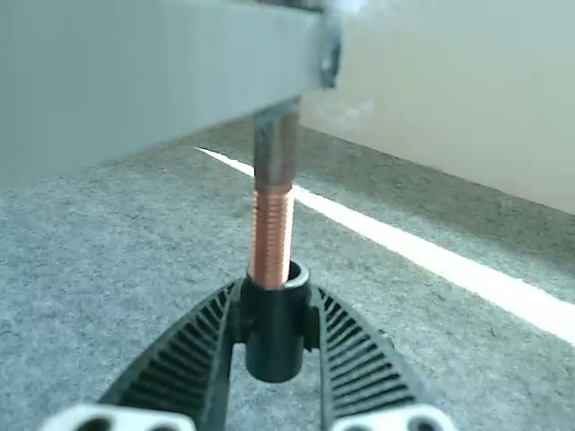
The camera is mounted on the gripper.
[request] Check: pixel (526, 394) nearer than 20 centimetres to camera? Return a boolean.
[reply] False
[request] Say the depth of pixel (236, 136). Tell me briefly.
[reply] 53.5 centimetres.
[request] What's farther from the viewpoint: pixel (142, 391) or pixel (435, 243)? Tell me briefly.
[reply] The farther one is pixel (435, 243).
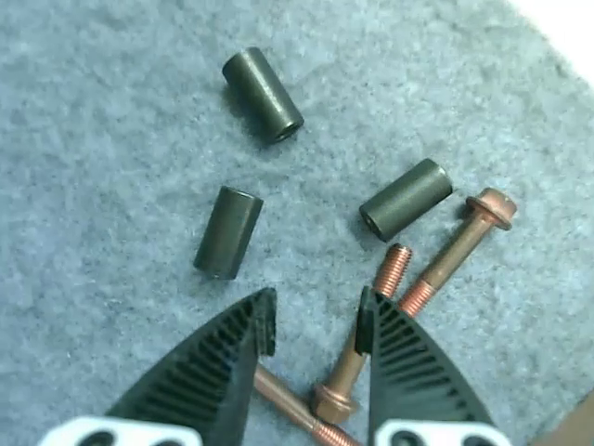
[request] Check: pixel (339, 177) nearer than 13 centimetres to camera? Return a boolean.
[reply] False
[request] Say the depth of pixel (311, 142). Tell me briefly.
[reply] 17.5 centimetres.
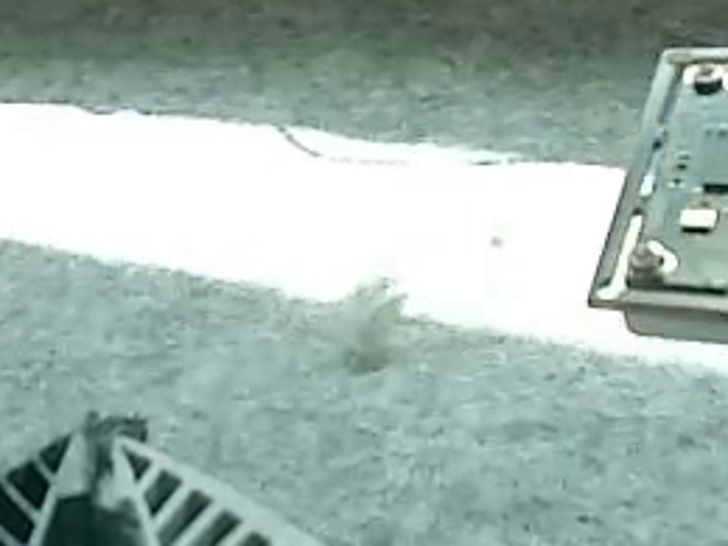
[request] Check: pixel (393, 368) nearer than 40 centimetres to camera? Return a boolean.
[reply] True
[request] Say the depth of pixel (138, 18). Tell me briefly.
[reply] 39.4 centimetres.
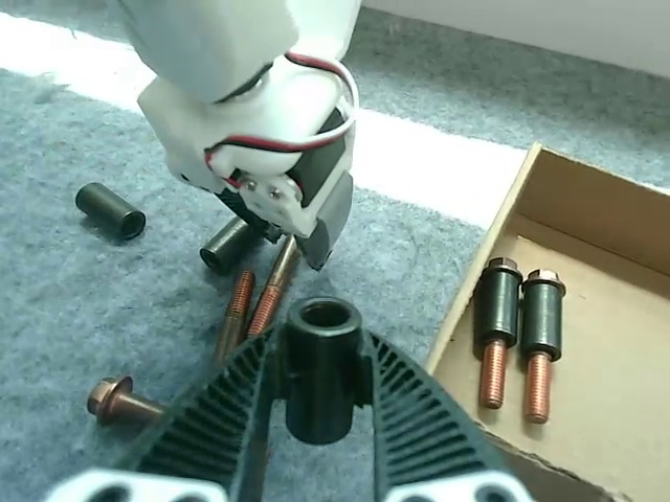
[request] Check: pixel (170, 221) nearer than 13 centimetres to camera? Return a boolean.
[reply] False
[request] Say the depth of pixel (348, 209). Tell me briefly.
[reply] 20.7 centimetres.
